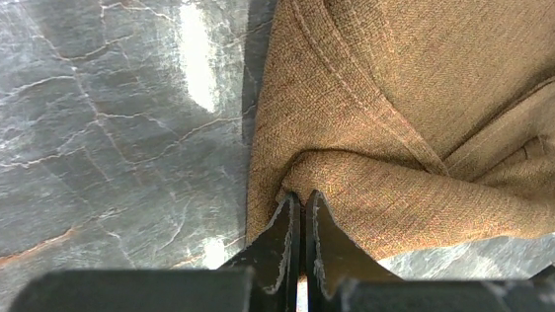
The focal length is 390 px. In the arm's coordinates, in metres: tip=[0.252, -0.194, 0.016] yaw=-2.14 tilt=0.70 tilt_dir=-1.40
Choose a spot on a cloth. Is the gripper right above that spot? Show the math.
Cloth: pixel (442, 43)
Going straight down, the gripper lands at: (292, 191)
Offset right in the picture ≈ 0.077 m
Offset up in the picture ≈ 0.053 m
Picture right, in the arm's axes = (cos(yaw), sin(yaw)) = (cos(-2.14), sin(-2.14)) = (-0.539, -0.842)
Picture up, in the arm's axes = (-sin(yaw), cos(yaw)) = (0.842, -0.539)
Move = offset right × picture right + offset up × picture up = 0.077 × (-0.539, -0.842) + 0.053 × (0.842, -0.539) = (0.003, -0.093) m
Target = tip + move = (0.252, -0.194) + (0.003, -0.093) = (0.255, -0.287) m
Length of the move = √(0.003² + (-0.093)²) = 0.093 m
Lined up (within 0.02 m)? 0.093 ≥ 0.02, so no
